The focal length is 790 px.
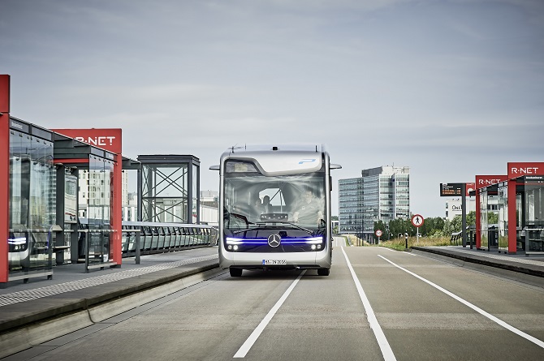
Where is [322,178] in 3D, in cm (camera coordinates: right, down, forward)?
(141, -5, 2188)

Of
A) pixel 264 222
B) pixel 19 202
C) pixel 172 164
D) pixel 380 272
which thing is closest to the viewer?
pixel 19 202

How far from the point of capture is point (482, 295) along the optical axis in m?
16.8

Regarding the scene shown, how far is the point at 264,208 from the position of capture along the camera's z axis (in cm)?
2178

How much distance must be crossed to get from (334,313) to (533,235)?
27.6 m

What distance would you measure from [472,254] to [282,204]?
19.4 meters

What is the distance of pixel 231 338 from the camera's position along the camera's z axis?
34.1 ft

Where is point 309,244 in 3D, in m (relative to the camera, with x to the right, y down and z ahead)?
(1.02, 1.73, 21.30)

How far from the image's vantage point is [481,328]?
449 inches

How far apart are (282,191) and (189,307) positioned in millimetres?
7670

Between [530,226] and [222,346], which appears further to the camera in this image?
[530,226]

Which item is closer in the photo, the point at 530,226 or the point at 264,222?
the point at 264,222

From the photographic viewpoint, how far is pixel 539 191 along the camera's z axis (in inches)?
1566

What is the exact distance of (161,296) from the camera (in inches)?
669

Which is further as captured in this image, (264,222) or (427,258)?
(427,258)

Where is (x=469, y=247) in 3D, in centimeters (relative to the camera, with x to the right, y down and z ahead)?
(1381, 471, 5506)

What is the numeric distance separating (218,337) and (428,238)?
6752 centimetres

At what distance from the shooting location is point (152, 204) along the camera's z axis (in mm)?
47031

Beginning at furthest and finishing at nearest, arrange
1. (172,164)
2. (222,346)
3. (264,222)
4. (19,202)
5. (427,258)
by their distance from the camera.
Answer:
(172,164) > (427,258) > (264,222) > (19,202) > (222,346)

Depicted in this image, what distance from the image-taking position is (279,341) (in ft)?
33.3

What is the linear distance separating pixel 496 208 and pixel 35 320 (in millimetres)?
36287

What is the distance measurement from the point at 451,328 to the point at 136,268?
14.0 meters

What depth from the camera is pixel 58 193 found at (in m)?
24.2
